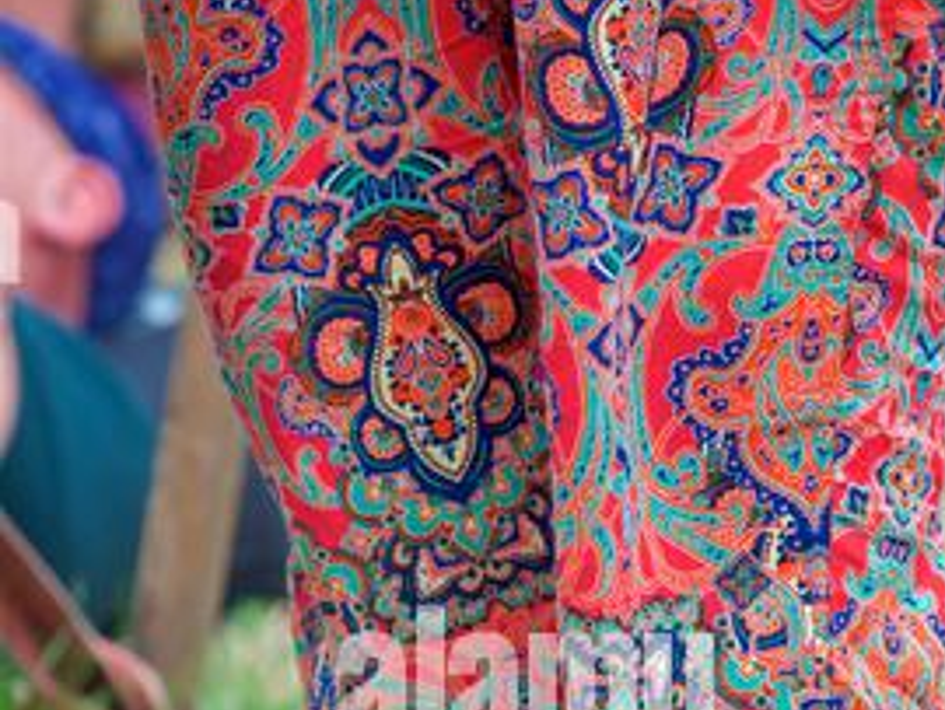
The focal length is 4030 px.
need width of the wooden pole @ (190, 519)
Reply in plain English.
Something like 6cm.

So how far away from us is the wooden pole @ (190, 519) in this picture? Reply in plain English.
268cm from the camera.

